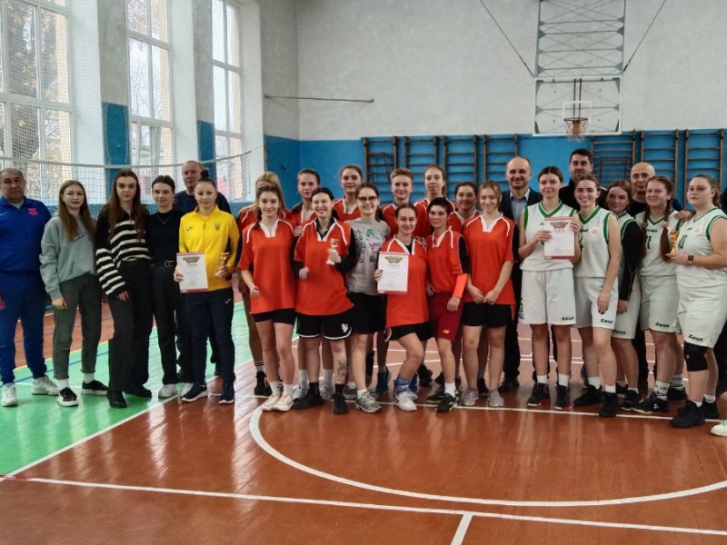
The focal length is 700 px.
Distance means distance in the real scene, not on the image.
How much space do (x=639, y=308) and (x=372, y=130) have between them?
13.5 m

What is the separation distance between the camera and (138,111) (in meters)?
13.1

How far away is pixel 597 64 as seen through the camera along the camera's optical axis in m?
15.9

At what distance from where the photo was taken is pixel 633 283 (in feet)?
16.3

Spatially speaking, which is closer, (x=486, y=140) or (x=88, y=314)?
(x=88, y=314)

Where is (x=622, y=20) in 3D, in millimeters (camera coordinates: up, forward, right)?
(5701, 15426, 5839)

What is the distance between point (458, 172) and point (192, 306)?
1270 centimetres

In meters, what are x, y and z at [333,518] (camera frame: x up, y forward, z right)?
(-1.20, 3.45, -0.15)

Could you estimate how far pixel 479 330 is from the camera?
5109mm

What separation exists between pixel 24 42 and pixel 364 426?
9.00m

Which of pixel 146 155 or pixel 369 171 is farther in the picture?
pixel 369 171

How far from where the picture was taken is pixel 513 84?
16.6 meters

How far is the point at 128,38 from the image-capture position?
503 inches

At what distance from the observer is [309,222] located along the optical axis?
518cm

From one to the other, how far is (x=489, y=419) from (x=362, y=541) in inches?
76.5

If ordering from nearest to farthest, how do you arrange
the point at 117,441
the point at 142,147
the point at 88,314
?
the point at 117,441
the point at 88,314
the point at 142,147

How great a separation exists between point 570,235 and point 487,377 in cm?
137

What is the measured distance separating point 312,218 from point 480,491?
8.09ft

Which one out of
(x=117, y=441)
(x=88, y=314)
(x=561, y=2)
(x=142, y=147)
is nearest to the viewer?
(x=117, y=441)

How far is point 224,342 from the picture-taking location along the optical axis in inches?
211

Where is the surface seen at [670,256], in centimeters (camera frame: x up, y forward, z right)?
(11, 459, 207)

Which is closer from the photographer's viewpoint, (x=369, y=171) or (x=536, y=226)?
(x=536, y=226)

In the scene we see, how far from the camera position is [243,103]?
16931mm
